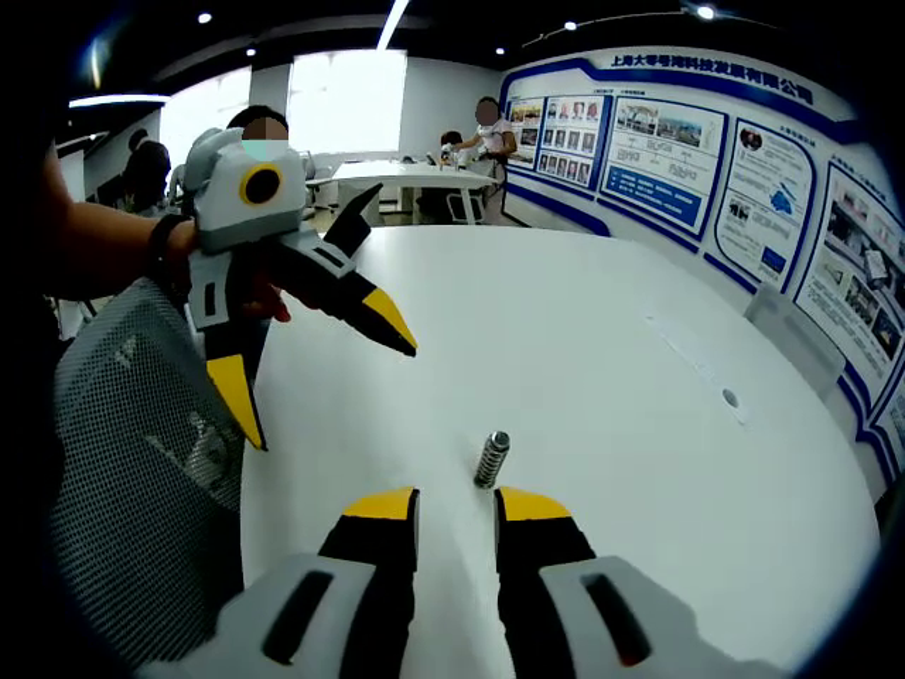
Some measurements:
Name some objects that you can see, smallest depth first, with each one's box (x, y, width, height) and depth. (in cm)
metal spring: [474, 431, 36, 58], 17.5 cm
white desk: [242, 226, 636, 453], 29.9 cm
white desk: [332, 160, 163, 65], 168.4 cm
gray mesh chair: [445, 192, 40, 32], 219.1 cm
blue white poster board: [537, 95, 68, 93], 251.8 cm
blue white poster board: [509, 98, 35, 70], 301.7 cm
gray mesh chair: [301, 151, 31, 68], 317.4 cm

